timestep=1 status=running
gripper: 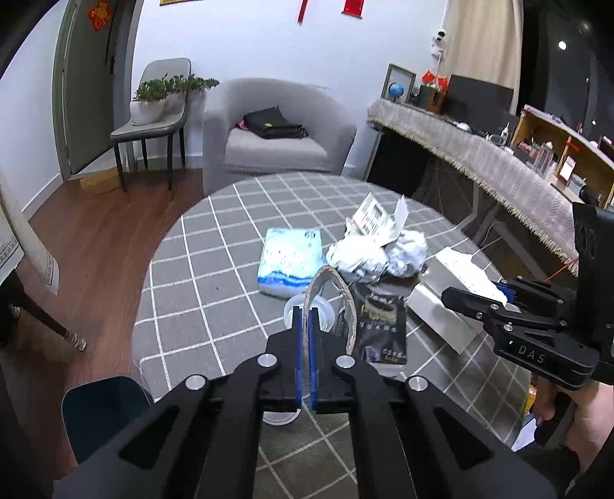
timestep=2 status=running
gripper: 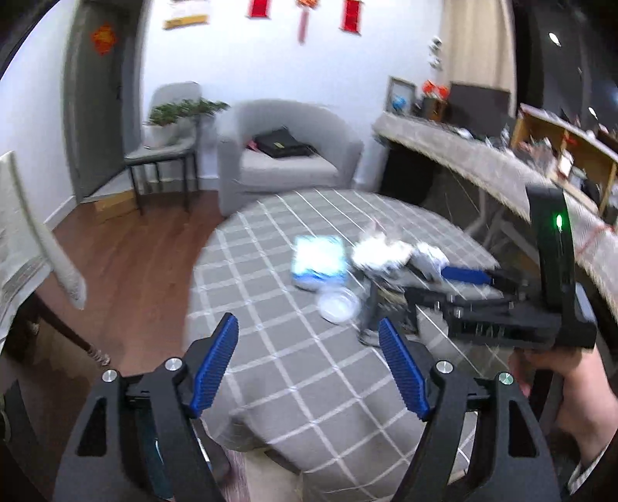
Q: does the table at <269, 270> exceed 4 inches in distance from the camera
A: Yes
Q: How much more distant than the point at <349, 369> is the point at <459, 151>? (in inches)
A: 27.5 inches more distance.
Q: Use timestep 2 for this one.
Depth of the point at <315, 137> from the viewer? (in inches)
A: Depth: 50.2 inches.
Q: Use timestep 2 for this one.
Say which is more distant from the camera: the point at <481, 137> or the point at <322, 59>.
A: The point at <322, 59> is the more distant one.
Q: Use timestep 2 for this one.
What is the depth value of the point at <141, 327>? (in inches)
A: About 27.3 inches.
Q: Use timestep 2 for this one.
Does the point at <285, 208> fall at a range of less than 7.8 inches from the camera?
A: No
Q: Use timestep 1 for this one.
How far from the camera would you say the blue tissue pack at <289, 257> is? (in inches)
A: Its depth is about 8.3 inches.
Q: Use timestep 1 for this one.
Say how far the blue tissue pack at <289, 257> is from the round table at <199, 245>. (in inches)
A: Around 3.8 inches, point to point.
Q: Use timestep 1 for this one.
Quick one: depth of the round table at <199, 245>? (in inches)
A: Roughly 8.9 inches from the viewpoint.
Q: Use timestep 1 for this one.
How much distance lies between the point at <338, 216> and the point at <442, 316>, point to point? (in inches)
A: approx 7.6 inches
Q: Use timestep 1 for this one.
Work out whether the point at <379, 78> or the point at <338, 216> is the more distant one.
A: The point at <379, 78> sits farther back.
